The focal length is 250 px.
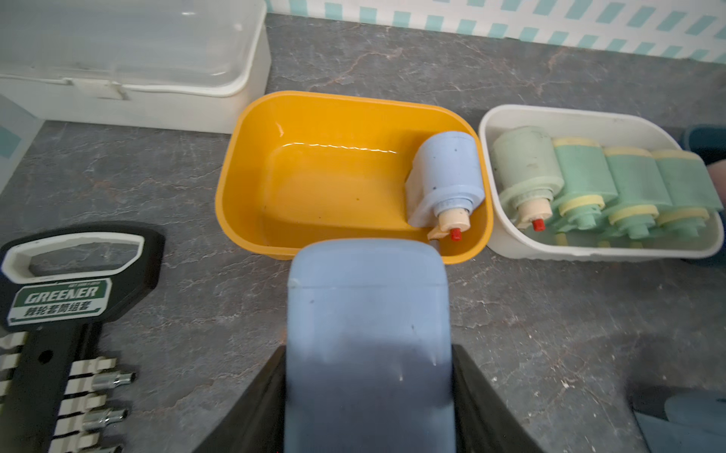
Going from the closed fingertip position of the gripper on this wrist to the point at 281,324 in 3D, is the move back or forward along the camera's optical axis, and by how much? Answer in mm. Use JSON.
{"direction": "forward", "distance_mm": 144}

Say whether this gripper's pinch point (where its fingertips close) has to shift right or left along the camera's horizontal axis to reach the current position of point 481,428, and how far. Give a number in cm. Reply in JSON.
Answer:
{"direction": "right", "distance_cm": 2.6}

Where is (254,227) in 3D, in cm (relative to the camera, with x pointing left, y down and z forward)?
(11.6, 0.8, 26.3)

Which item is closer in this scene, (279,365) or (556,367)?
(279,365)

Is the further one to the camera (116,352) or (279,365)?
(116,352)

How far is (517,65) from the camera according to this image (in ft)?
1.39

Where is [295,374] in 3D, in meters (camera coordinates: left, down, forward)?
(0.020, 0.041, 0.072)

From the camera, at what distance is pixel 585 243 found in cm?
29.1

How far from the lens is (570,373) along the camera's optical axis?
0.25 metres

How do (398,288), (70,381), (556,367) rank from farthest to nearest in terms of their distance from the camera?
1. (556,367)
2. (70,381)
3. (398,288)

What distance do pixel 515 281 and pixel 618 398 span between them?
0.432 ft

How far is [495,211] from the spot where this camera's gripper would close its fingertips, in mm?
193

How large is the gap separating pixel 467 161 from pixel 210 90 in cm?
24.4

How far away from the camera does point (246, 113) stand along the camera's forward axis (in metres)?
0.24

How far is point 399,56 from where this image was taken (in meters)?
0.40

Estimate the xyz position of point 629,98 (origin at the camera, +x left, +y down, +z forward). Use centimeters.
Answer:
(-43.8, -18.8, 42.0)

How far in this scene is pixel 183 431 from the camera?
203 mm

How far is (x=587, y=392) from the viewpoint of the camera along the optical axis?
0.800 ft

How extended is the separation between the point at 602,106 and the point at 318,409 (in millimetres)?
561

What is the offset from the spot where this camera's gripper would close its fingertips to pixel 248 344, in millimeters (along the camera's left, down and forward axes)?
(107, 56, 135)

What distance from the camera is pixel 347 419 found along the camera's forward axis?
0.229ft

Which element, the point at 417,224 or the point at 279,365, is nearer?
the point at 279,365

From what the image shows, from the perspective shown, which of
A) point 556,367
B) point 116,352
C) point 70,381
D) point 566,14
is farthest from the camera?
point 566,14

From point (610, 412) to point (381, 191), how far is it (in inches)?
11.85

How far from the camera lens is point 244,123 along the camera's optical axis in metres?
0.24

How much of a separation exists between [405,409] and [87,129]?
430 millimetres

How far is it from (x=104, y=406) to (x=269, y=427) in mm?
247
